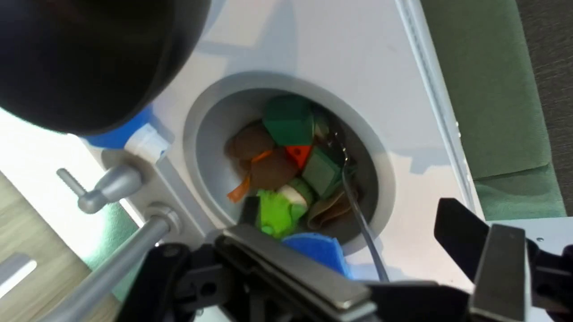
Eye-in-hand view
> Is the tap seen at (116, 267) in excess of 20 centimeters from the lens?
Yes.
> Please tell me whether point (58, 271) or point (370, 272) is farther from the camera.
point (58, 271)
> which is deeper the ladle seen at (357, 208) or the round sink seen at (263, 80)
ladle
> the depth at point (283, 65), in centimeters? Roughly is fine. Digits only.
18
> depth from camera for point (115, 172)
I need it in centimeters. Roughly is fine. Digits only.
26
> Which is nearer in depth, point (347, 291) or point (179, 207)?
point (347, 291)
